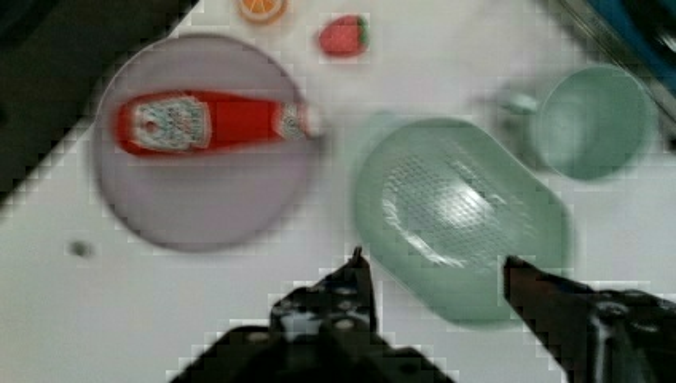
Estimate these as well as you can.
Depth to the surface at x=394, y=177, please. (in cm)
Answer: About 57.6 centimeters
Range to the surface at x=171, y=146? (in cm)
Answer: About 53.6 centimeters
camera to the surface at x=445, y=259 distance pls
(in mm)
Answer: About 571 millimeters
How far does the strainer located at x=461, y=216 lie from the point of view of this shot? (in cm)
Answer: About 57.5 centimeters
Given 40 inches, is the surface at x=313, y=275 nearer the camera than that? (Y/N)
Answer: Y
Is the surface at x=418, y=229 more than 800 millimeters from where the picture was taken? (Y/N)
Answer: N
